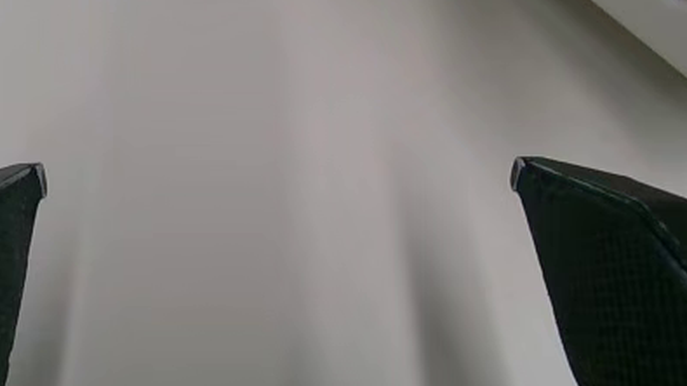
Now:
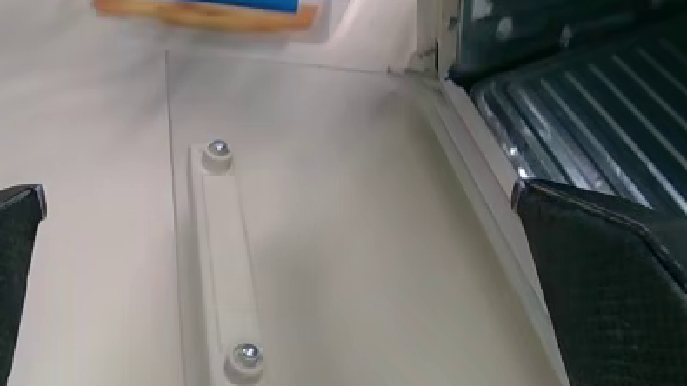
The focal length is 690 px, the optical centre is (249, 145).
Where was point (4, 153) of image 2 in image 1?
out of view
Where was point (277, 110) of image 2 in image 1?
out of view
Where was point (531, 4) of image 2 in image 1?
out of view
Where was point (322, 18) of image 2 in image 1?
out of view
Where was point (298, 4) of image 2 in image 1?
out of view
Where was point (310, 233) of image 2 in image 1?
out of view
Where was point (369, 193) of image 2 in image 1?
out of view
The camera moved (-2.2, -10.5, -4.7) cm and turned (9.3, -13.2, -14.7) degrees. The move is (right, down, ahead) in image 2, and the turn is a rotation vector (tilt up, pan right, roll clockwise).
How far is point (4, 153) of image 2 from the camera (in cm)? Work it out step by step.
Match in image 1: out of view, so can't triangulate
Depth by eye ≈ 39.1 cm
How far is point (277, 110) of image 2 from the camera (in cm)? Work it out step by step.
Match in image 1: out of view, so can't triangulate
Depth by eye ≈ 40.2 cm
